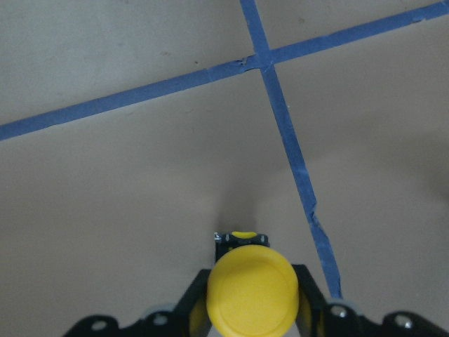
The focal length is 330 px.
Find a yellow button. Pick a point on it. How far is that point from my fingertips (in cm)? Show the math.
Where the fingertips would meet: at (249, 286), depth ≈ 16.0 cm
Yellow button: at (253, 298), depth ≈ 13.6 cm
Ahead = object depth - fingertip depth = 13.6 - 16.0 = -2.4 cm
Right of the fingertips ≈ 0.0 cm
Down from the fingertips ≈ -0.4 cm
Straight-line distance = sqrt(ahead^2 + right^2 + down^2) = sqrt((-2.4)^2 + 0.0^2 + (-0.4)^2) = 2.4 cm
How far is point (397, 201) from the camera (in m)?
0.22
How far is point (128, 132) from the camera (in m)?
0.22
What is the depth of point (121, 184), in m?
0.22
